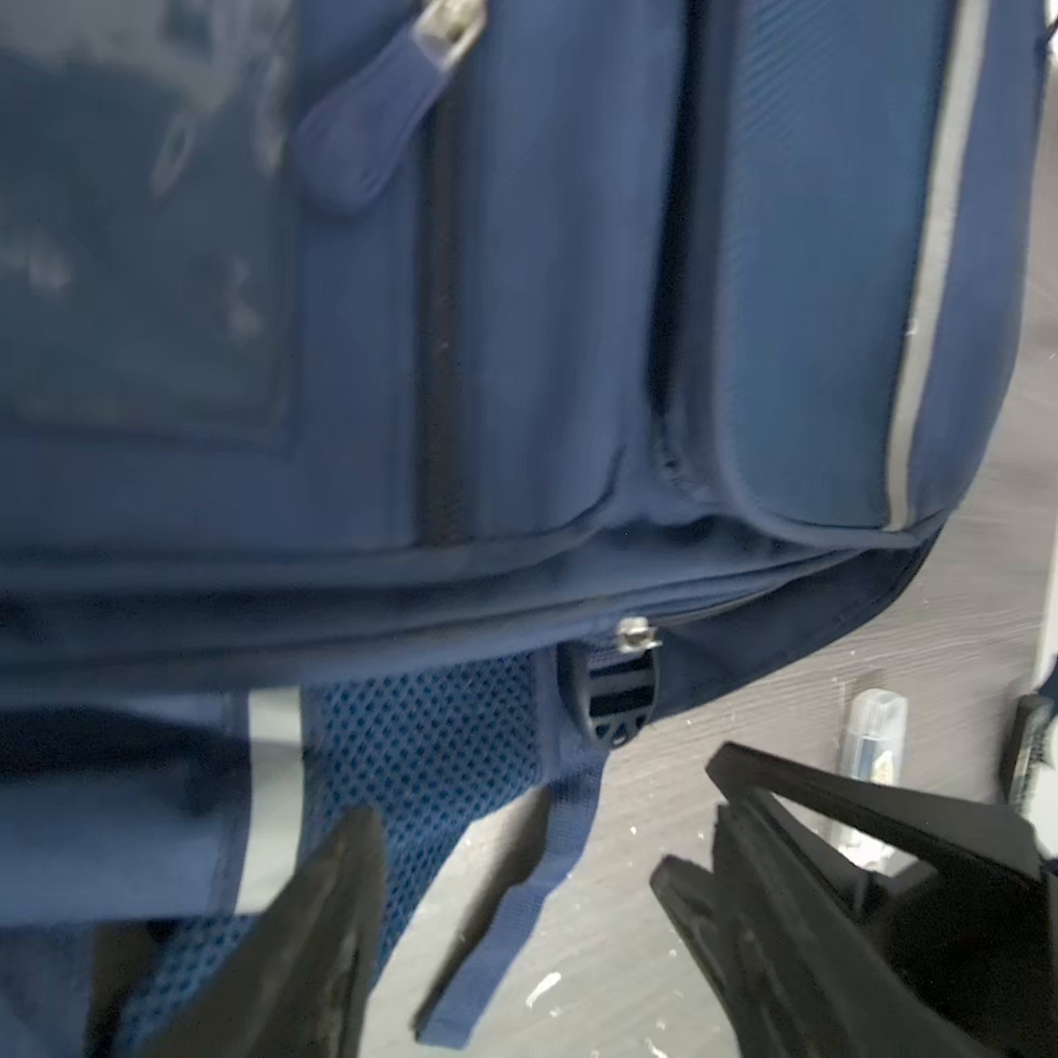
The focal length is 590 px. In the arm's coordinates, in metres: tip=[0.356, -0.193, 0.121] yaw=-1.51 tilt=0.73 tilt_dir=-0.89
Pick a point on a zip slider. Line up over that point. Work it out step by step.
Zip slider: pixel (353, 134)
Spot straight below the gripper: (387, 719)
Error right in the image: about -0.020 m
Error up in the image: about 0.105 m
Image right, in the arm's axes = (cos(yaw), sin(yaw)) = (cos(-1.51), sin(-1.51)) = (0.061, -0.998)
Image up, in the arm's axes = (-sin(yaw), cos(yaw)) = (0.998, 0.061)
Move = error right * image right + error up * image up = -0.020 * (0.061, -0.998) + 0.105 * (0.998, 0.061) = (0.104, 0.026) m
New position = tip + move = (0.356, -0.193) + (0.104, 0.026) = (0.460, -0.167) m
Distance to move = sqrt(0.104^2 + 0.026^2) = 0.107 m
Already lined up (within 0.02 m)? 0.107 >= 0.02, so no
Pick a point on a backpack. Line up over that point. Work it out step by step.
Backpack: pixel (312, 398)
Spot straight below the gripper: (387, 719)
Error right in the image: about -0.026 m
Error up in the image: about 0.068 m
Image right, in the arm's axes = (cos(yaw), sin(yaw)) = (cos(-1.51), sin(-1.51)) = (0.061, -0.998)
Image up, in the arm's axes = (-sin(yaw), cos(yaw)) = (0.998, 0.061)
Move = error right * image right + error up * image up = -0.026 * (0.061, -0.998) + 0.068 * (0.998, 0.061) = (0.066, 0.030) m
New position = tip + move = (0.356, -0.193) + (0.066, 0.030) = (0.422, -0.163) m
Distance to move = sqrt(0.066^2 + 0.030^2) = 0.072 m
Already lined up (within 0.02 m)? 0.072 >= 0.02, so no
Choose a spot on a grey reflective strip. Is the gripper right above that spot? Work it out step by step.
Grey reflective strip: pixel (958, 93)
Spot straight below the gripper: (387, 719)
Error right in the image: about 0.162 m
Error up in the image: about 0.162 m
Image right, in the arm's axes = (cos(yaw), sin(yaw)) = (cos(-1.51), sin(-1.51)) = (0.061, -0.998)
Image up, in the arm's axes = (-sin(yaw), cos(yaw)) = (0.998, 0.061)
Move = error right * image right + error up * image up = 0.162 * (0.061, -0.998) + 0.162 * (0.998, 0.061) = (0.172, -0.152) m
New position = tip + move = (0.356, -0.193) + (0.172, -0.152) = (0.528, -0.345) m
Distance to move = sqrt(0.172^2 + (-0.152)^2) = 0.230 m
Lined up (within 0.02 m)? 0.230 >= 0.02, so no
